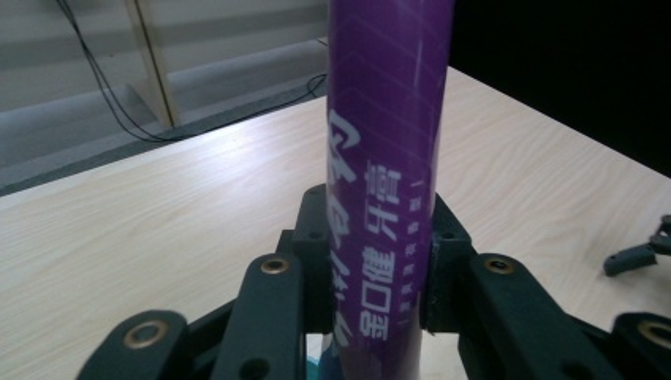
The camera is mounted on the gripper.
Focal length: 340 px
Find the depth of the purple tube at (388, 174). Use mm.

65 millimeters

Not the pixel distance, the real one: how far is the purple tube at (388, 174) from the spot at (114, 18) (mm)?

1367 millimeters

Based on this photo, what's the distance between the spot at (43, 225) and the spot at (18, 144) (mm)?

1105 millimeters

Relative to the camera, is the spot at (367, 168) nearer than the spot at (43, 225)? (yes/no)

yes

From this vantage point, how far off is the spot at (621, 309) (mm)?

300 millimeters

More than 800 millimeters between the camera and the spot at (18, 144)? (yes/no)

yes

